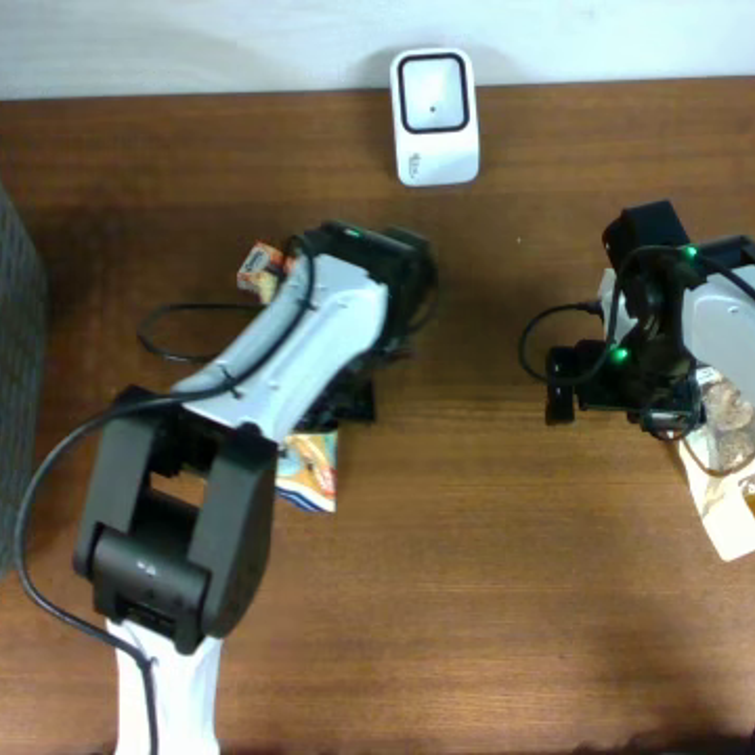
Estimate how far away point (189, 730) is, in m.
0.626
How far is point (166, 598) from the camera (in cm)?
51.9
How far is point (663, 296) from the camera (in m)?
0.661
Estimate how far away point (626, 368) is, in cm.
78.1
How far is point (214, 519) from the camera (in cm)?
50.2
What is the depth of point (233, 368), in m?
0.548
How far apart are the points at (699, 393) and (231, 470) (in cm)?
49.2
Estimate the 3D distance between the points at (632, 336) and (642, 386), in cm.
4.2
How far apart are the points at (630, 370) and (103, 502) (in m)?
0.432
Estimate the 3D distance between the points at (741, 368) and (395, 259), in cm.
23.9
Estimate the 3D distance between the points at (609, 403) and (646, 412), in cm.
3.4
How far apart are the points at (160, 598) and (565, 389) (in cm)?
41.3
